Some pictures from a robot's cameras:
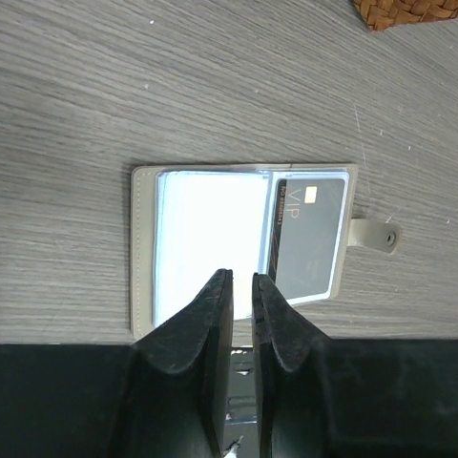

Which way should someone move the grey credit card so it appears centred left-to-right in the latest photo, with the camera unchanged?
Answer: left
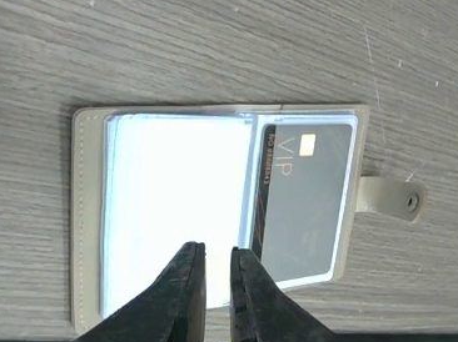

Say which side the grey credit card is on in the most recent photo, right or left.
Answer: right
